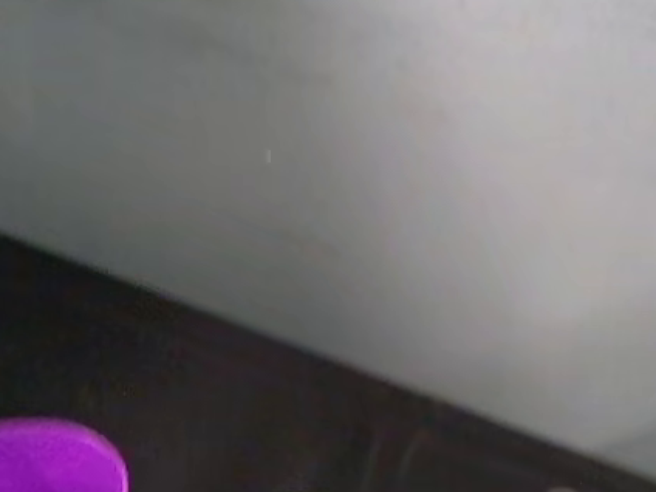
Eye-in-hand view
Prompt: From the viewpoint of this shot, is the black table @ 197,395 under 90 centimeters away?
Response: Yes.

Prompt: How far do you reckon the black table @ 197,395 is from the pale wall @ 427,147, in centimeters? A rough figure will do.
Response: 40

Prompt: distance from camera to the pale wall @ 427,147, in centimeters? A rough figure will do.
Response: 67

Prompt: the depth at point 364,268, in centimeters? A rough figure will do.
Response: 74

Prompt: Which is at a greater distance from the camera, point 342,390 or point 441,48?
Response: point 441,48

